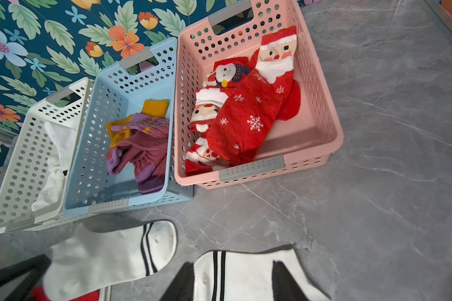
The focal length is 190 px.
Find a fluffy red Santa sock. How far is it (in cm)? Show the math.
Location: (247, 114)
Edge pixels: (222, 158), (296, 31)
Span in the image = √((296 − 222)² + (158 − 31)²) = 147 px
Physical span ≈ 22.5 cm
Depth = focal length × physical span ÷ span in the image = 190 × 22.5 ÷ 147 = 29.1 cm
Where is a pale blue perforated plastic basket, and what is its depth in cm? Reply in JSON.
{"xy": [99, 191], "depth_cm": 37.6}
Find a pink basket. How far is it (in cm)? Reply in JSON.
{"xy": [303, 139], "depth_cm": 30.0}
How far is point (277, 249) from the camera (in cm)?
26.5
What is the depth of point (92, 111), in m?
0.396
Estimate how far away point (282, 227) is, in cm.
27.1
